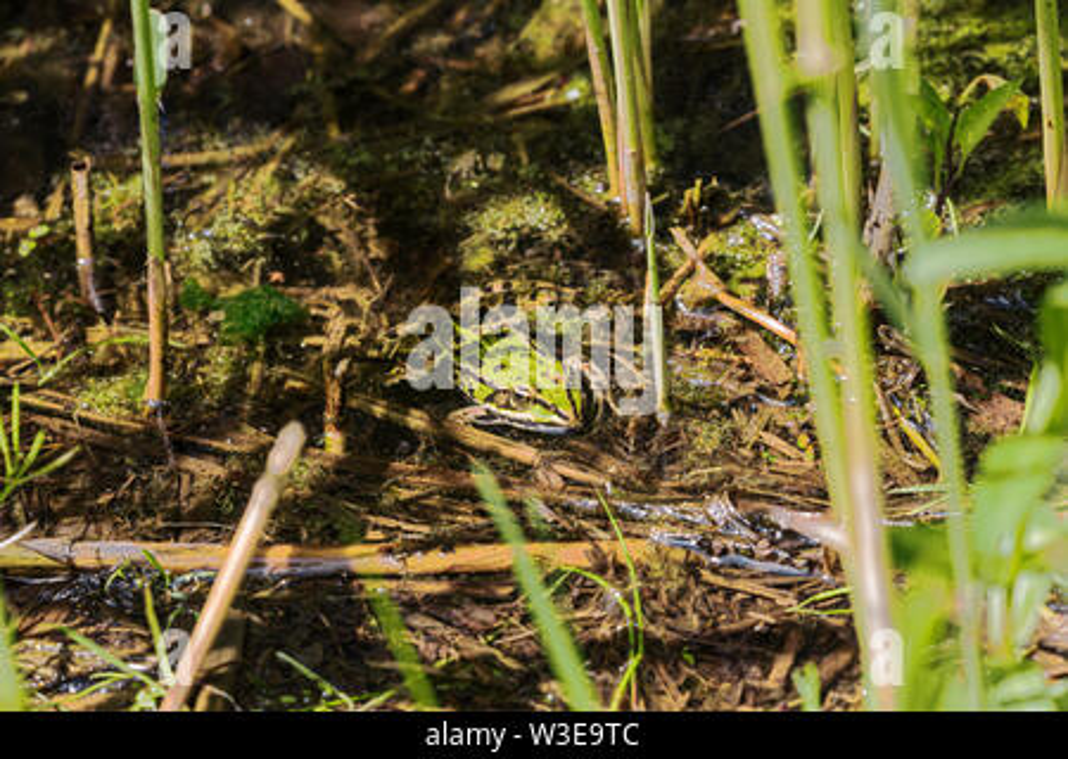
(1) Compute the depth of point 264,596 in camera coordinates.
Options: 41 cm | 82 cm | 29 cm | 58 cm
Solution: 58 cm
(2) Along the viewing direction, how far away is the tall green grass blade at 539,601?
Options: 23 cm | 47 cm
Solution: 47 cm
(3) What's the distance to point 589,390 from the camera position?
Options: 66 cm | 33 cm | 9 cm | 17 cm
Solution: 66 cm
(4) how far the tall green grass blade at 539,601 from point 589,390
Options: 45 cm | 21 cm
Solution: 21 cm
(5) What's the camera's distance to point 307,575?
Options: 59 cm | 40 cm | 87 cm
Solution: 59 cm
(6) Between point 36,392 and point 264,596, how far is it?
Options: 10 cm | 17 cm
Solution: 17 cm
